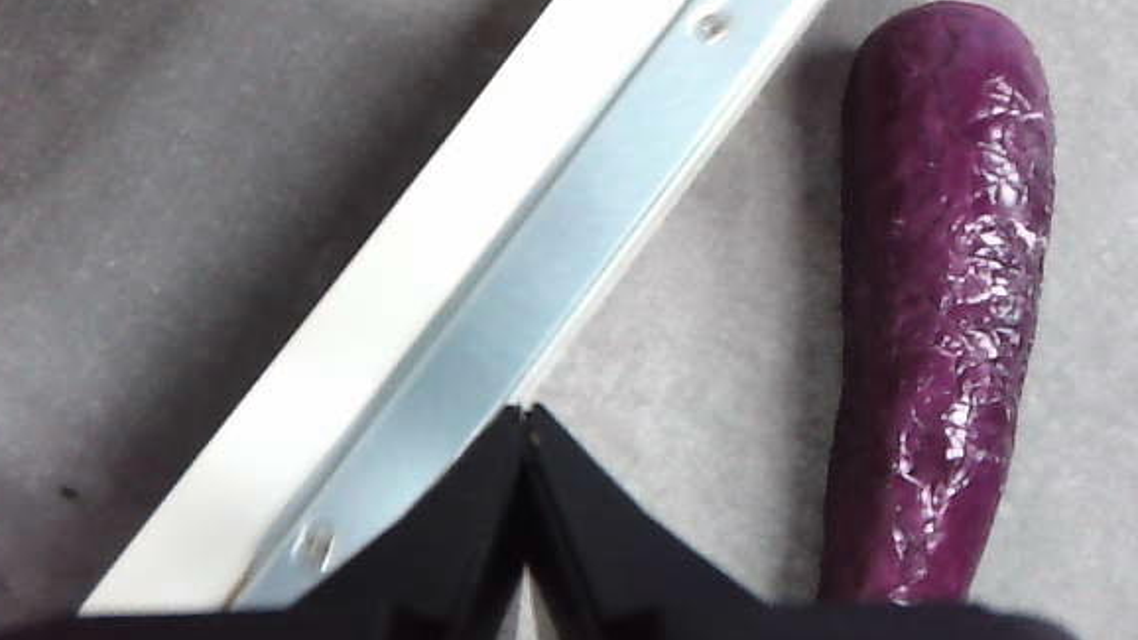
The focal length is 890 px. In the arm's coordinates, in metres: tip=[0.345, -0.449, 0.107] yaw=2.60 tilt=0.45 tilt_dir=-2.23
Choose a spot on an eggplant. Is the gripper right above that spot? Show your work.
Eggplant: at (942, 292)
Spot straight below the gripper: (507, 409)
Offset right in the picture ≈ 0.090 m
Offset up in the picture ≈ 0.026 m
Picture right, in the arm's axes = (cos(yaw), sin(yaw)) = (cos(2.60), sin(2.60)) = (-0.857, 0.516)
Picture up, in the arm's axes = (-sin(yaw), cos(yaw)) = (-0.516, -0.857)
Move = offset right × picture right + offset up × picture up = 0.090 × (-0.857, 0.516) + 0.026 × (-0.516, -0.857) = (-0.091, 0.024) m
Target = tip + move = (0.345, -0.449) + (-0.091, 0.024) = (0.254, -0.425) m
Distance to move = √((-0.091)² + 0.024²) = 0.094 m
Lined up (within 0.02 m)? 0.094 ≥ 0.02, so no
